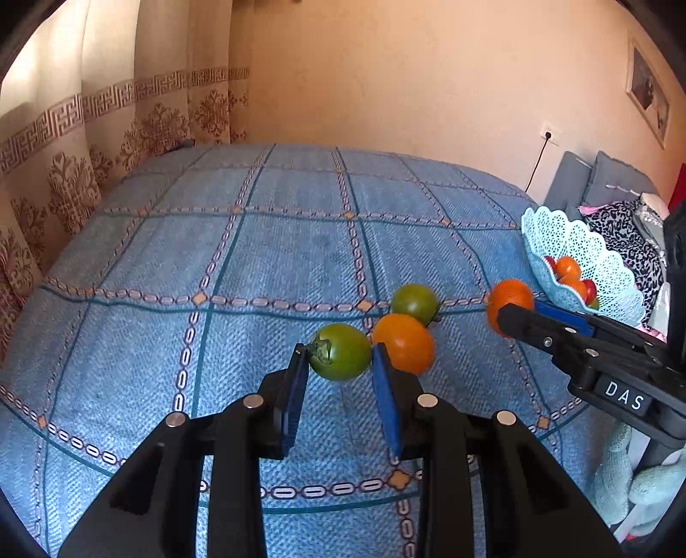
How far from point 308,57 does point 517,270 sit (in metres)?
1.083

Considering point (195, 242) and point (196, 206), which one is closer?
point (195, 242)

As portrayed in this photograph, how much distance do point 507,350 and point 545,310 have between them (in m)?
0.056

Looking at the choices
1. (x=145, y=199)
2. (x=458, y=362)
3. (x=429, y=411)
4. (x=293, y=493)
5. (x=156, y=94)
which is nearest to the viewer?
(x=429, y=411)

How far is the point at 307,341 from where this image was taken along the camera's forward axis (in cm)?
17.7

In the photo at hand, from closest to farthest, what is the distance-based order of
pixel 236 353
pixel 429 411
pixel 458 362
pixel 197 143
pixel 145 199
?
1. pixel 429 411
2. pixel 236 353
3. pixel 458 362
4. pixel 145 199
5. pixel 197 143

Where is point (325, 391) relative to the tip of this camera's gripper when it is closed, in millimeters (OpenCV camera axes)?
(-9, 32, 23)

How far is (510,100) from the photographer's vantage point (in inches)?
33.53

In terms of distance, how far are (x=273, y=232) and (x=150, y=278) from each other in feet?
0.414

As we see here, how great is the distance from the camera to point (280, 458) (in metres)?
0.067

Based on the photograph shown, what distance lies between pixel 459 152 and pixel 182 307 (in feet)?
4.355

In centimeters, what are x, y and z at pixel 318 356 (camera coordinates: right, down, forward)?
(-0.9, 3.2, 11.1)

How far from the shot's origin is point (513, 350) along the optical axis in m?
0.188

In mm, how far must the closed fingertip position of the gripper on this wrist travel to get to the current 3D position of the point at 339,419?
46

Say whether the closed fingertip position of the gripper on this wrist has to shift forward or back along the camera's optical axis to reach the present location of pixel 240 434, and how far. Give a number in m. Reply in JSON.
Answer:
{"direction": "back", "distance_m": 0.069}

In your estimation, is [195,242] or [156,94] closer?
[195,242]

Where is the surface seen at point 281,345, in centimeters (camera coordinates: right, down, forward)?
(-3.9, 4.1, 17.1)

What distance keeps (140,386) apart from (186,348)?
4.4 cm

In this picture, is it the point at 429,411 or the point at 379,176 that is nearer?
the point at 429,411

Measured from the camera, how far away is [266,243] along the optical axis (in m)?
0.238

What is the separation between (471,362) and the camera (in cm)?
17.8

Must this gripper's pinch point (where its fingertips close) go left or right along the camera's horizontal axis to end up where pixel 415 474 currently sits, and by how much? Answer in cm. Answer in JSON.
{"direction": "right", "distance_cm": 4.4}

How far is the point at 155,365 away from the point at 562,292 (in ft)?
1.127

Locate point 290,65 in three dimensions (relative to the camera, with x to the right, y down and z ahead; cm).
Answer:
(-20.3, -88.7, 78.5)

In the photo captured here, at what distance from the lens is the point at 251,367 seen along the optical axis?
6.04 inches

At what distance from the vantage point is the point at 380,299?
0.211 metres

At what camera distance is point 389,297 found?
0.215 m
